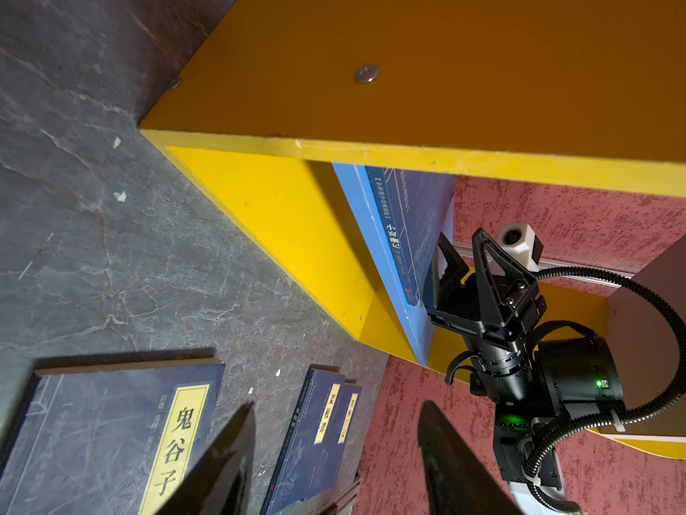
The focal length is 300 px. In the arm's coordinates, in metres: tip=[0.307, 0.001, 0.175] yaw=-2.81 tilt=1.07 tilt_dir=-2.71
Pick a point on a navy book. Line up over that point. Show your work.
Navy book: at (108, 444)
Going straight down, the gripper lands at: (73, 292)
Gap right in the picture ≈ -0.010 m (as if seen from straight overhead; perspective puts the point's pixel right of the landing spot)
Gap up in the picture ≈ -0.098 m
Picture right, in the arm's axes = (cos(yaw), sin(yaw)) = (cos(-2.81), sin(-2.81)) = (-0.946, -0.326)
Picture up, in the arm's axes = (-sin(yaw), cos(yaw)) = (0.326, -0.946)
Move = gap right × picture right + gap up × picture up = -0.010 × (-0.946, -0.326) + (-0.098) × (0.326, -0.946) = (-0.022, 0.096) m
Goal = tip + move = (0.307, 0.001) + (-0.022, 0.096) = (0.285, 0.097) m
Distance to move = √((-0.022)² + 0.096²) = 0.098 m
Already lined up (within 0.02 m)? 0.098 ≥ 0.02, so no
